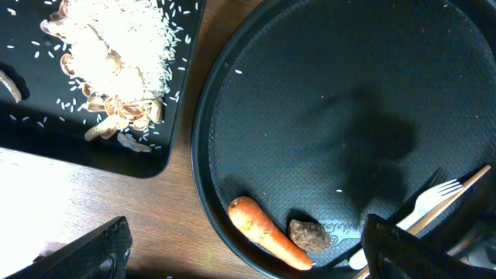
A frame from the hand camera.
To place a cup beside the fork at 442,192 on the side away from the carrot at 250,219, should it go right or left of the fork at 442,192 in the image?
Answer: right
If the photo were rotated 180 degrees, which side would the fork at 442,192 end up on, right or left?
Answer: left
To tow the wooden stick at 436,211 further from the centre of the photo, which side of it should the rope be tied to, left or right?
Answer: right
If the camera pans left, does the wooden stick at 436,211 leave the frame later or earlier than whatever is at the centre right now?
Answer: earlier
